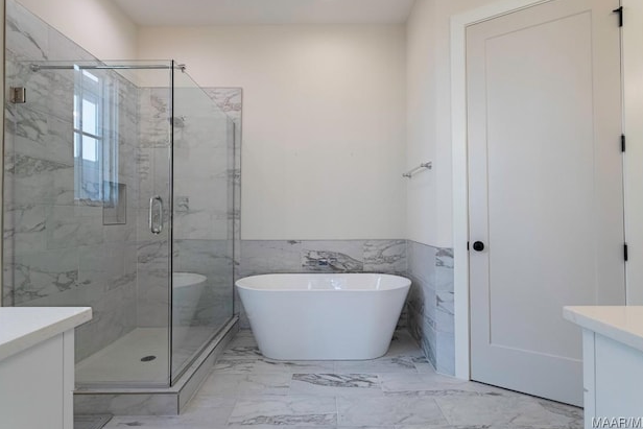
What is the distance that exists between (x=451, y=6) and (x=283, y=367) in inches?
102

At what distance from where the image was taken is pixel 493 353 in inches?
81.2

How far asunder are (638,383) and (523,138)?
1581 millimetres

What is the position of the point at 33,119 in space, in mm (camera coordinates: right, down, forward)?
(-1612, -533, 1954)

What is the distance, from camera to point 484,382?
2087 millimetres

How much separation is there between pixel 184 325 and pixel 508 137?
229 cm

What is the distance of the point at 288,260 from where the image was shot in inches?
123

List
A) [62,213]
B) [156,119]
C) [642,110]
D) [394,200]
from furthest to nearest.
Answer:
[394,200]
[156,119]
[62,213]
[642,110]

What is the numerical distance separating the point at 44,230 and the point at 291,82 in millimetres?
2165

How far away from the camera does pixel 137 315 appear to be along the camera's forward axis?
2.70 meters

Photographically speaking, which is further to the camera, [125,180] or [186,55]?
[186,55]

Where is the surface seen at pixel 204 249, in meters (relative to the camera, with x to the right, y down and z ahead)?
(-0.89, 0.27, 2.64)

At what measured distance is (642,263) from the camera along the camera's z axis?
1.68 m

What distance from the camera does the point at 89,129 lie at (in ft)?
7.74

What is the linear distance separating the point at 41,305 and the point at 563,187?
2970 mm

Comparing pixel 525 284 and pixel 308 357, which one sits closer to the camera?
pixel 525 284

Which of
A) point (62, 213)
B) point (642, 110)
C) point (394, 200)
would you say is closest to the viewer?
point (642, 110)

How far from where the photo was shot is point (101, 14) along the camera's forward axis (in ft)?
8.62

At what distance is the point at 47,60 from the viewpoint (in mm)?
2031

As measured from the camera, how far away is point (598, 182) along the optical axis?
178 cm

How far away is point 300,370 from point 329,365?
0.21m

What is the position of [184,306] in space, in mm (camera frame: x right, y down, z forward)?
(-882, 591, 2241)

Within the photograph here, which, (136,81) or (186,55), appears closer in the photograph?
(136,81)
